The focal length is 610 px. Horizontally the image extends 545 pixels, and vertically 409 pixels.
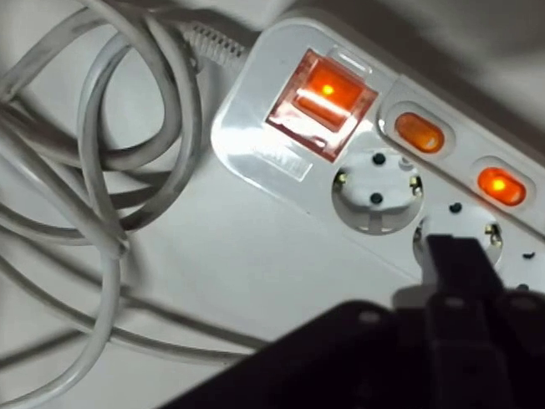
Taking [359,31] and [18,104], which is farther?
[18,104]

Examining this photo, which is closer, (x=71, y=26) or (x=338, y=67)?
(x=338, y=67)

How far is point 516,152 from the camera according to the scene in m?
0.24

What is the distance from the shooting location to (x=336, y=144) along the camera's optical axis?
0.25 metres

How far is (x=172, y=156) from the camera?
307 mm

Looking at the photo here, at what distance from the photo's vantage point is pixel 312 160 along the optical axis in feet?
0.84

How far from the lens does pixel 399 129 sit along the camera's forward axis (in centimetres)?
24.6

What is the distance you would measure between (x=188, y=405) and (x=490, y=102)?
0.22m

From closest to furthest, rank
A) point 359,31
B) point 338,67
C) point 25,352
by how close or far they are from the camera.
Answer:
point 338,67
point 359,31
point 25,352

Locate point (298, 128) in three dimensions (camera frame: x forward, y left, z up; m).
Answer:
(0.252, -0.011, 0.031)

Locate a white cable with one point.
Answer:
(191, 126)

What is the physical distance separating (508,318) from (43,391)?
27.4cm

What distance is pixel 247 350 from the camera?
350 millimetres

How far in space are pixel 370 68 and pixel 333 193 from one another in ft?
0.19

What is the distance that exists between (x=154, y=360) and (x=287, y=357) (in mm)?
268

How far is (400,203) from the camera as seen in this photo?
0.899 feet

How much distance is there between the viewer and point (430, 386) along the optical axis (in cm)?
9.3

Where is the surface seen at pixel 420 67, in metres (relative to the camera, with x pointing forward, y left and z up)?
(0.270, -0.066, 0.062)
